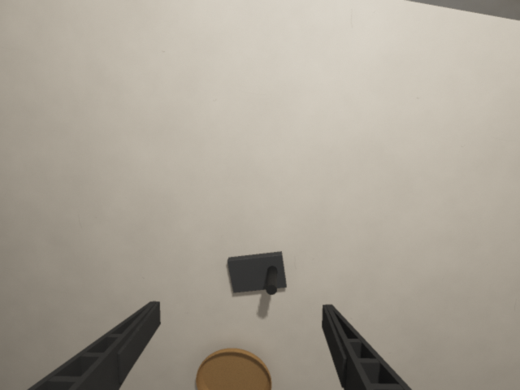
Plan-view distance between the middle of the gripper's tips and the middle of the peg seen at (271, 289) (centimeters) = 11
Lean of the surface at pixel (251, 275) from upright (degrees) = 90
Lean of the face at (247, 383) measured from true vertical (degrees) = 90
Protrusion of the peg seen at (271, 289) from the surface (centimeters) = 4
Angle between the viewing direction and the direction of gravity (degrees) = 14
